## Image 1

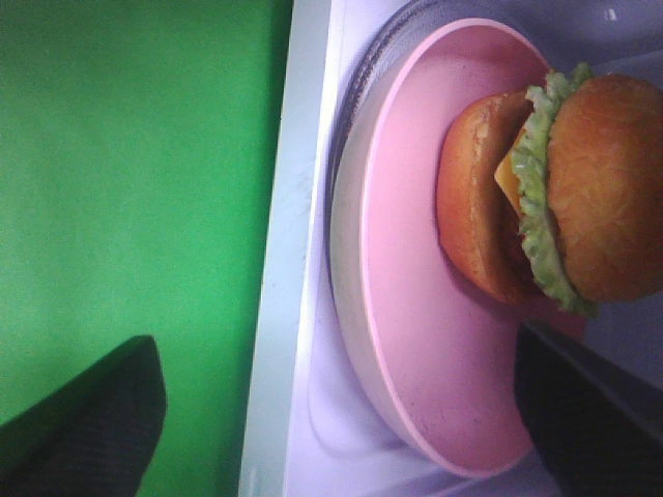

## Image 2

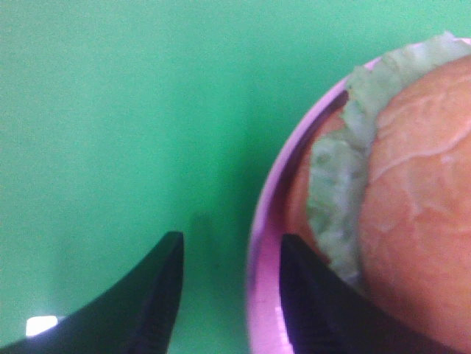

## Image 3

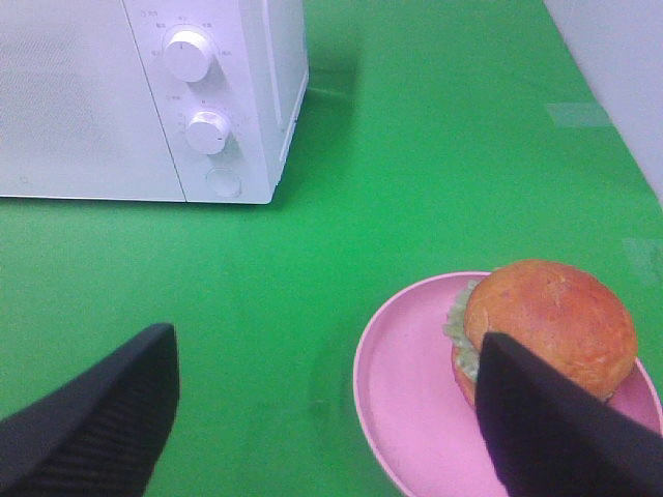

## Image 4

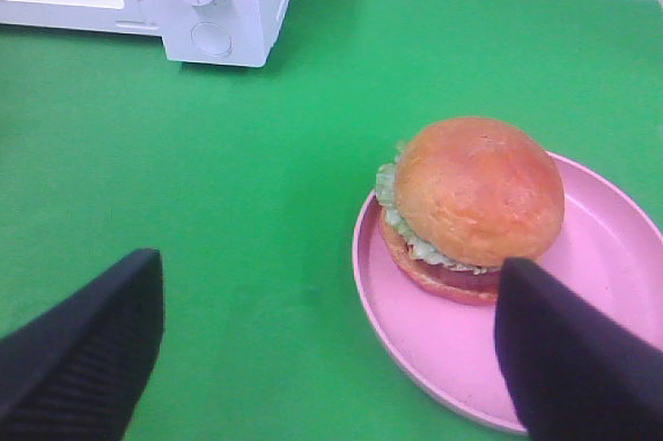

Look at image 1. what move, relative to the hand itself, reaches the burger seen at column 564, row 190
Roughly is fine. right 94 mm, up 12 mm, forward 96 mm
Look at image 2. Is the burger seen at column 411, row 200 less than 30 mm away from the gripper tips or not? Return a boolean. false
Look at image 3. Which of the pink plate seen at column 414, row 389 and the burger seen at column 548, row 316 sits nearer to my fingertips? the burger
